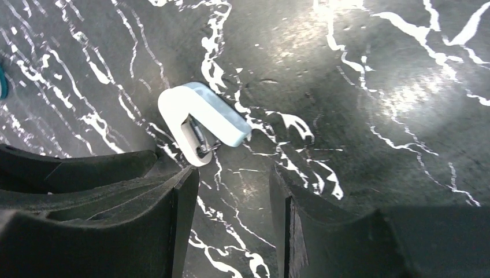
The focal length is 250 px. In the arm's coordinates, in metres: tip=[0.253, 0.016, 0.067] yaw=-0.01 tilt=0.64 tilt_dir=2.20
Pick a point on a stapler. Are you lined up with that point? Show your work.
Stapler: at (198, 115)
Going straight down, the gripper lands at: (264, 139)
Gap right in the picture ≈ -0.041 m
Gap up in the picture ≈ 0.023 m
Picture right, in the arm's axes = (cos(yaw), sin(yaw)) = (cos(-0.01), sin(-0.01)) = (1.000, -0.010)
Picture up, in the arm's axes = (-sin(yaw), cos(yaw)) = (0.010, 1.000)
Move = gap right * picture right + gap up * picture up = -0.041 * (1.000, -0.010) + 0.023 * (0.010, 1.000) = (-0.041, 0.023) m
Goal = tip + move = (0.253, 0.016) + (-0.041, 0.023) = (0.212, 0.039) m
Length of the move = sqrt((-0.041)^2 + 0.023^2) = 0.047 m
Lined up (within 0.02 m)? 0.047 >= 0.02, so no
